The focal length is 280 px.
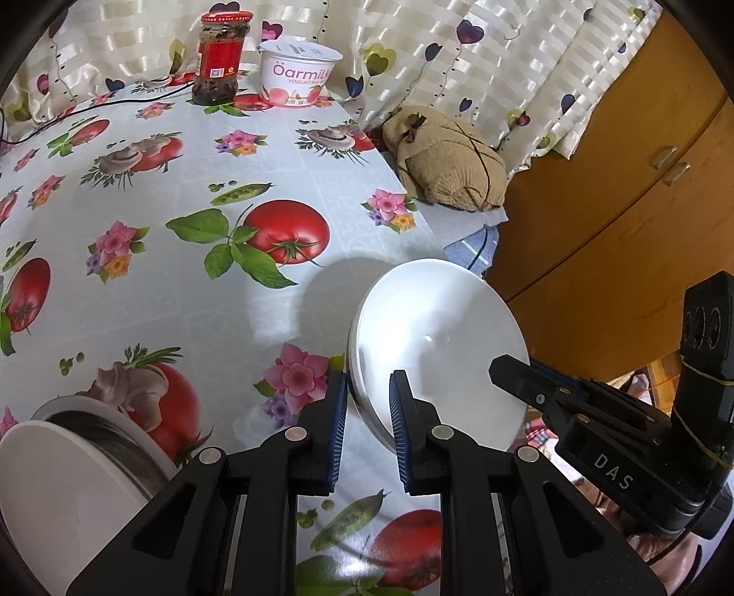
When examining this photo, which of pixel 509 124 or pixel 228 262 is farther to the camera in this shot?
pixel 509 124

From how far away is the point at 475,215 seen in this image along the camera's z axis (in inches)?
22.72

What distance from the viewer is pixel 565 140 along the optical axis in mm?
525

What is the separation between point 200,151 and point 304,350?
0.737 ft

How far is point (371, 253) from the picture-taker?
0.224 meters

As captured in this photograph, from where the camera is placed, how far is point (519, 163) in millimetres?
608

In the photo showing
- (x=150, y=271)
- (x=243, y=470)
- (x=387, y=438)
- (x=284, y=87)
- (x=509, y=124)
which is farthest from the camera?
(x=509, y=124)

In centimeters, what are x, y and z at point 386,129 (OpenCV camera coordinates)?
(4.5, -37.6, 50.9)

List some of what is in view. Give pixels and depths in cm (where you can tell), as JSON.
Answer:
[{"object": "wooden cabinet", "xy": [619, 206]}, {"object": "red-lidded jar", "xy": [219, 51]}, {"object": "white bowl", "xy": [440, 339], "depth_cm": 18.0}, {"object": "white plate", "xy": [60, 495]}, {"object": "yogurt tub", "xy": [297, 73], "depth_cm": 25.0}]

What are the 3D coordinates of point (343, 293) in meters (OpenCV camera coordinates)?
(-0.015, -0.010, 0.198)

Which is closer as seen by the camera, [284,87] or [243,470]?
[243,470]

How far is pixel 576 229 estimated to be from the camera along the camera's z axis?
0.611 metres

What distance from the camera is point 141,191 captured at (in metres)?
0.172

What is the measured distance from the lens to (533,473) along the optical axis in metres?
0.055

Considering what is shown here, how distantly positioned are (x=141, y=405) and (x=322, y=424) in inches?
4.77

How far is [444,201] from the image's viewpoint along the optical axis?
0.473m

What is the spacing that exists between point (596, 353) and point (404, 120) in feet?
2.690

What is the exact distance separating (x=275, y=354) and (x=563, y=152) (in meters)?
0.859
